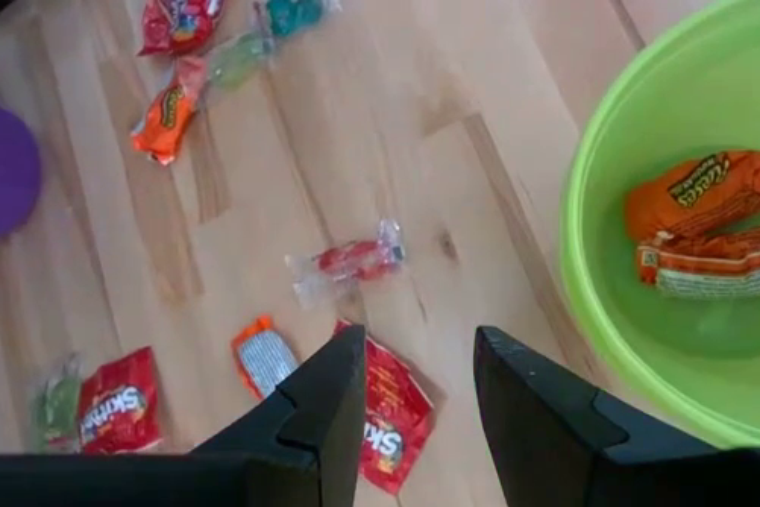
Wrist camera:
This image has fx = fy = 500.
Determine whether the red packet at 396,401 or the orange candy packet at 161,129 is closer to the camera.
Options: the red packet | the orange candy packet

the red packet

Tell me how wide the orange candy packet at 161,129 is. Report lengths in centimetres.

3cm.

How long is the orange candy packet at 161,129, measured along its longest visible side?
Options: 12cm | 8cm | 5cm

8cm

